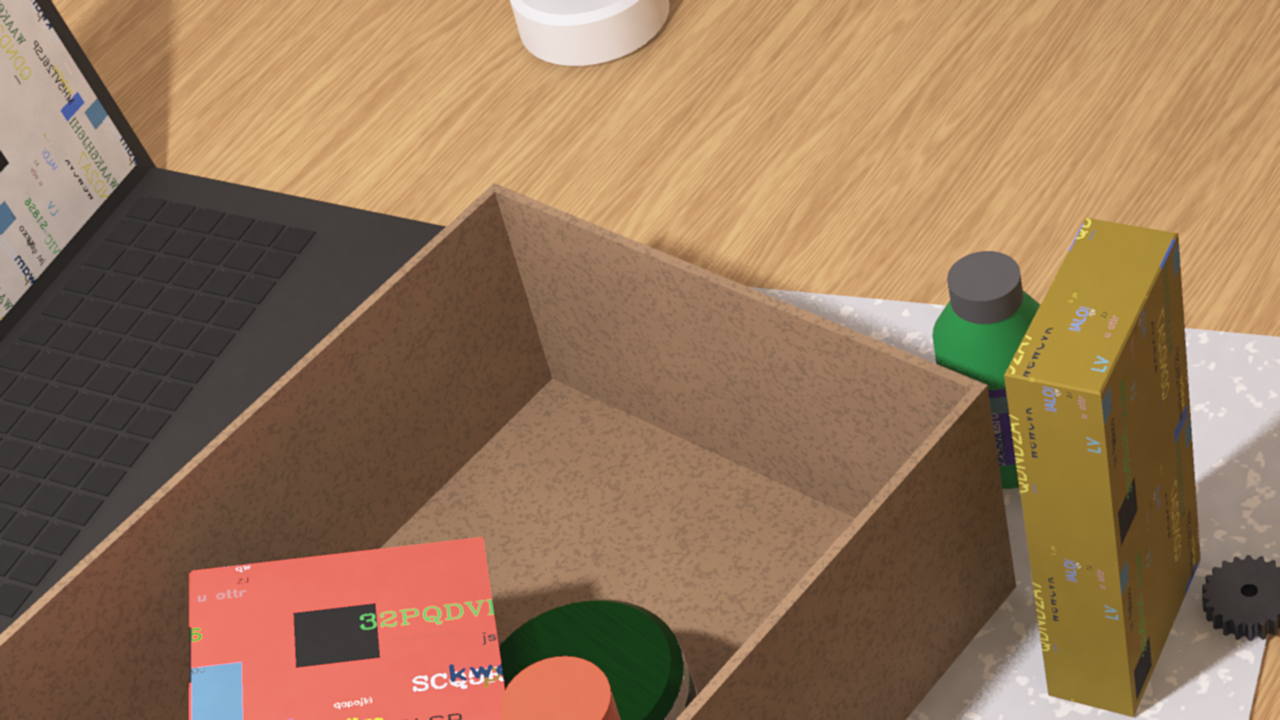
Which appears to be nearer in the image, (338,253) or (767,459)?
(767,459)

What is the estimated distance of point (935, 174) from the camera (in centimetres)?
127.6

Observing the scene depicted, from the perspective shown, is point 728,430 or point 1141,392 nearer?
point 1141,392

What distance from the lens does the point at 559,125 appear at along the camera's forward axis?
53.57 inches

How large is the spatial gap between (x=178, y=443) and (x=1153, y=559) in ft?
1.554

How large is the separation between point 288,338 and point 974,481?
394 millimetres

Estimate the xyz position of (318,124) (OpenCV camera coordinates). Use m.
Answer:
(-0.173, -0.127, 1.402)

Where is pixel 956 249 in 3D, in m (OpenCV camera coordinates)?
(0.150, -0.052, 1.235)

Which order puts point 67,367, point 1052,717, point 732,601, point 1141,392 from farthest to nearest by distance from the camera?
point 67,367
point 732,601
point 1052,717
point 1141,392

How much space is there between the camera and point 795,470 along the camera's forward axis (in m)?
1.126

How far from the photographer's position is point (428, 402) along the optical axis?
3.779 ft

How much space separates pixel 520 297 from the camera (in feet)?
3.863

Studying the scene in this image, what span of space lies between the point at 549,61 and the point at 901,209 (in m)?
0.236

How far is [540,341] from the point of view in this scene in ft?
3.938

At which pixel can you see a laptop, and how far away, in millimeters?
[138, 303], 1303 millimeters

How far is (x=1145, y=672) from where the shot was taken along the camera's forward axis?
1.023m

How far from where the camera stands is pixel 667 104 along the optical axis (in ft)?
4.447

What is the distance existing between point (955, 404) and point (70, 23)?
0.714m
